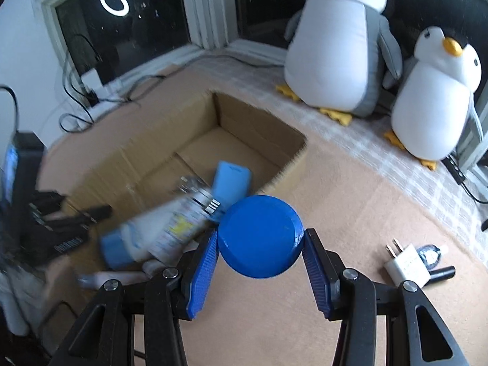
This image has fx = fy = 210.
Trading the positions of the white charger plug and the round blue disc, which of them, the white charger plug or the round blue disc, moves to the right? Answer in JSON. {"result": "the round blue disc"}
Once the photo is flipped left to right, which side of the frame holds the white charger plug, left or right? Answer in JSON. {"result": "left"}
